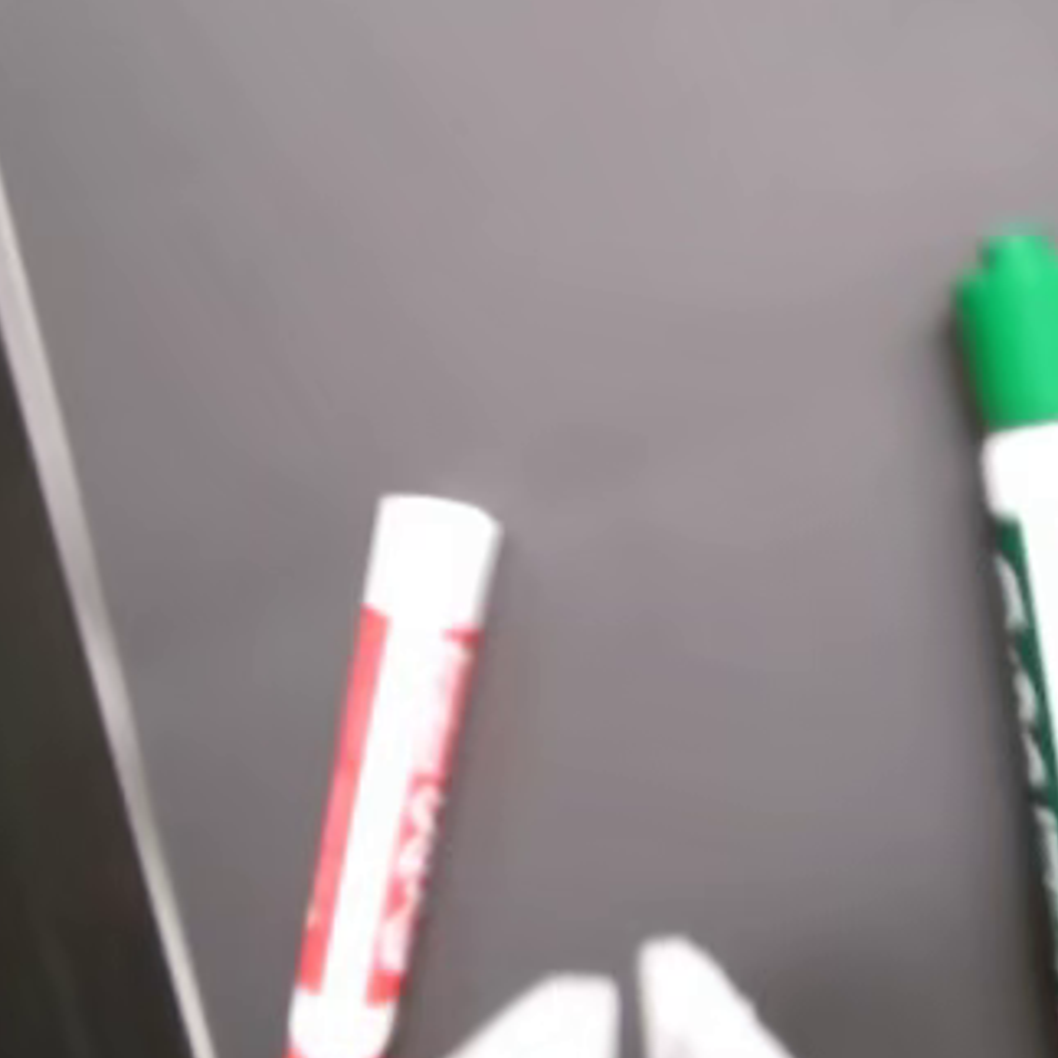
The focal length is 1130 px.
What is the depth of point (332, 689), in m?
0.221
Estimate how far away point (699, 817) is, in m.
0.191
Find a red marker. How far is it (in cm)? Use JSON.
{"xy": [378, 836], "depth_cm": 18.9}
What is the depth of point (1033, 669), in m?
0.159
